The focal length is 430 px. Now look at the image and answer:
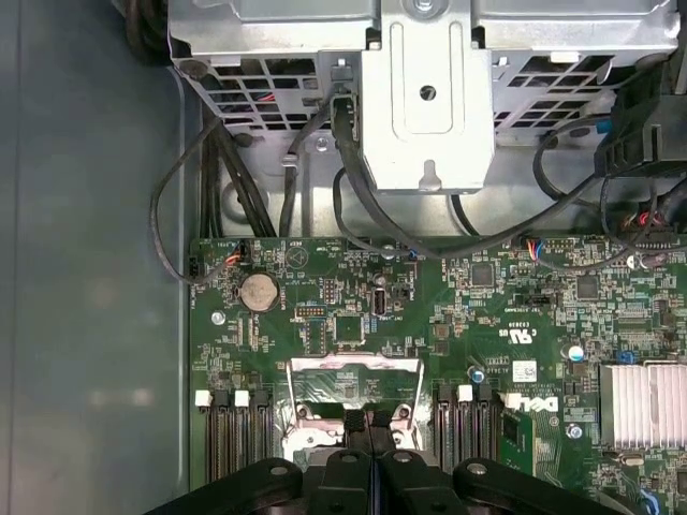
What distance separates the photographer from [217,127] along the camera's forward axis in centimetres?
23.7

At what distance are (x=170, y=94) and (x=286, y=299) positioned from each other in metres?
0.123

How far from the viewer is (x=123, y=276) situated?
0.568ft

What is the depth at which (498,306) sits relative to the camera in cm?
23.3

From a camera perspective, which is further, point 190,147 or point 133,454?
point 190,147

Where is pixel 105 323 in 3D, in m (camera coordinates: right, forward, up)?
(-0.089, 0.159, -0.023)

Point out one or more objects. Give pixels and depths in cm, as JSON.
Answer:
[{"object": "metal drive cage", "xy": [429, 97], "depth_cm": 15.9}]

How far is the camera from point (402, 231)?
7.48 inches

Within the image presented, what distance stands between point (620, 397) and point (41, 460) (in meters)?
0.253

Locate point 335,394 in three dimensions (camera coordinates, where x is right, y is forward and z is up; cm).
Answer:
(-0.3, 23.3, -7.2)

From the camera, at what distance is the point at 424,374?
0.232 metres

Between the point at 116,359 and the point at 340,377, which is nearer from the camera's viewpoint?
the point at 116,359

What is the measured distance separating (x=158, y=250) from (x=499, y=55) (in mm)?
167

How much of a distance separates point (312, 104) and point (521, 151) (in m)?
0.128

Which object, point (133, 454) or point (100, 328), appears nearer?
point (100, 328)

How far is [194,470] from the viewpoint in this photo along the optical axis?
9.09 inches

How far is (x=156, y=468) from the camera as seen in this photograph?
0.200 m

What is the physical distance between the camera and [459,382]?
23.1 cm
